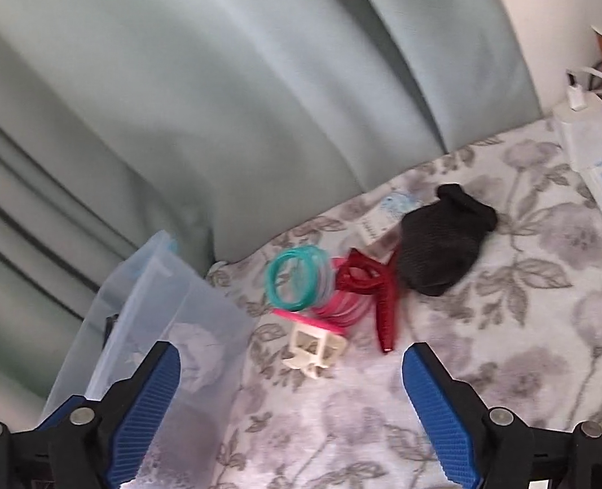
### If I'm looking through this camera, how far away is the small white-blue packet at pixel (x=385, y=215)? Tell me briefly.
It's 0.349 m away.

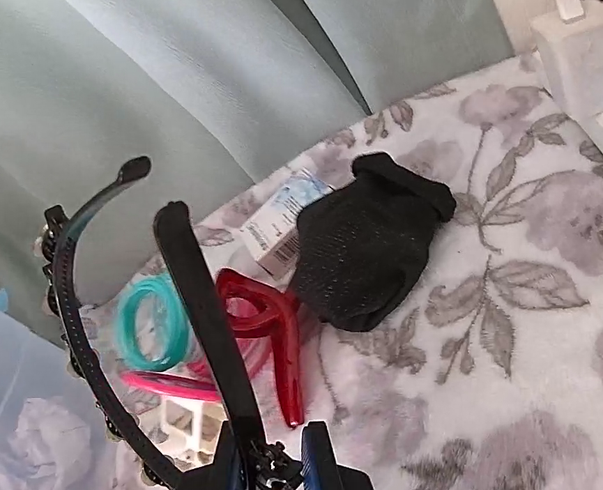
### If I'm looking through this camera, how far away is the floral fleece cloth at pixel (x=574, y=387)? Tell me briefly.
It's 0.140 m away.

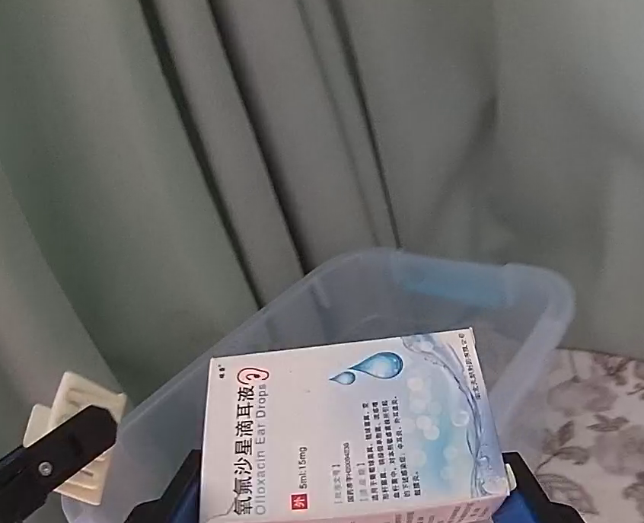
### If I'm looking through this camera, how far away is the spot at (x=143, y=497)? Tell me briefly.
It's 0.269 m away.

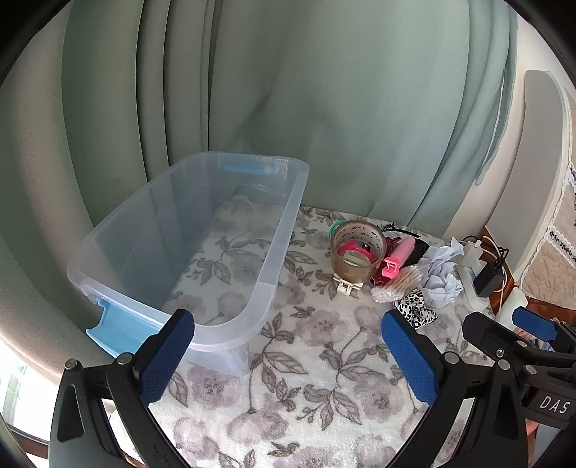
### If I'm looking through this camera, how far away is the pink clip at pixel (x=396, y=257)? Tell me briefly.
It's 0.329 m away.

